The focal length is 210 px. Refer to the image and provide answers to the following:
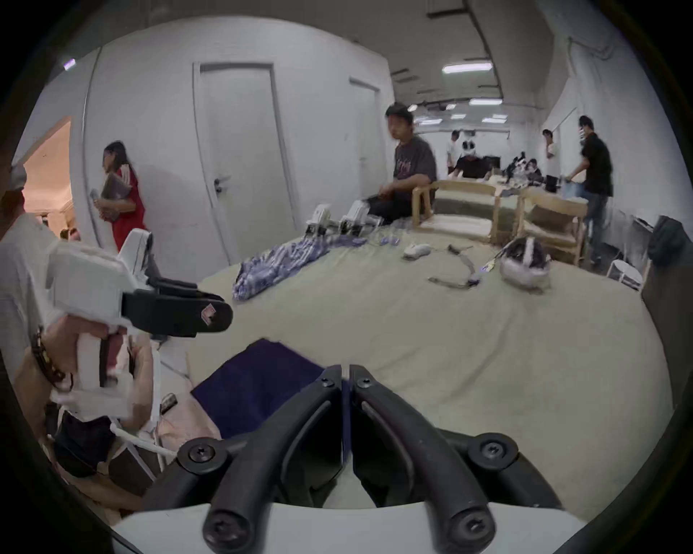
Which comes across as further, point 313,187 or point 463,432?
point 313,187

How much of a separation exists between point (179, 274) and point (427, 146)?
2.24 metres

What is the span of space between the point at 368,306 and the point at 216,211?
1.75 m

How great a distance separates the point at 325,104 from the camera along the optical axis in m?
1.96

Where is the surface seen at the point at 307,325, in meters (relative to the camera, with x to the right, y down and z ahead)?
(-0.102, 0.123, 0.520)

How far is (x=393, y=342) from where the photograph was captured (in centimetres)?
42.9

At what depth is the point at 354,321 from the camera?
1.666ft

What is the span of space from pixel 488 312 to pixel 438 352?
202mm

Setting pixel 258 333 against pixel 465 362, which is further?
pixel 258 333

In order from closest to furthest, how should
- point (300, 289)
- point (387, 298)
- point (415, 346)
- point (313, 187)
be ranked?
point (415, 346) → point (387, 298) → point (300, 289) → point (313, 187)

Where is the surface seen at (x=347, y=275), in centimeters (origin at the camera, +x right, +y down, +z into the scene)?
(0.3, -0.9, 72.5)

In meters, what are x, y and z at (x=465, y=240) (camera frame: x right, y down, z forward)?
(0.581, -0.182, 0.885)

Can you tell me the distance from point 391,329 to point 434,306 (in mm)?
143

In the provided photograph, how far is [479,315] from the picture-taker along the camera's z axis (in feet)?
1.47

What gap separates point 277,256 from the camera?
87.9 centimetres

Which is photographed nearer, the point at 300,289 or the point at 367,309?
the point at 367,309

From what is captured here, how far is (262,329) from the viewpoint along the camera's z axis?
519 millimetres

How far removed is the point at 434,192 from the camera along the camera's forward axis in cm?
141.8

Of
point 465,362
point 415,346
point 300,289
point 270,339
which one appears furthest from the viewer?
point 300,289

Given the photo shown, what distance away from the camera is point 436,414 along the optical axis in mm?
271

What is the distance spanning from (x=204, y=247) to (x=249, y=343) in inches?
62.15

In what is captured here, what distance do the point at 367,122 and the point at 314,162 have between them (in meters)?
1.27

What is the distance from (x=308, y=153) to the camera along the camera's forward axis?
2.06 metres
